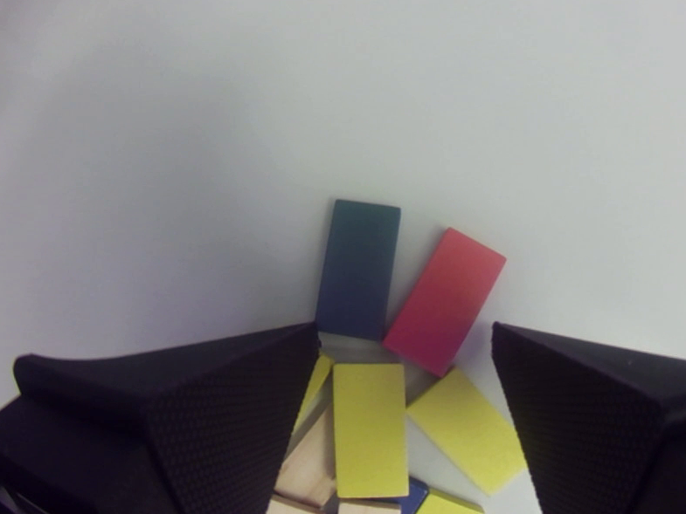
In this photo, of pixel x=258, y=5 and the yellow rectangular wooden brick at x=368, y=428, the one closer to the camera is the yellow rectangular wooden brick at x=368, y=428.
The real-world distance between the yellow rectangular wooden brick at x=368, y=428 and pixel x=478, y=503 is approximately 1.9 inches.
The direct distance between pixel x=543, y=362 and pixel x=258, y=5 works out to 7.0 inches.
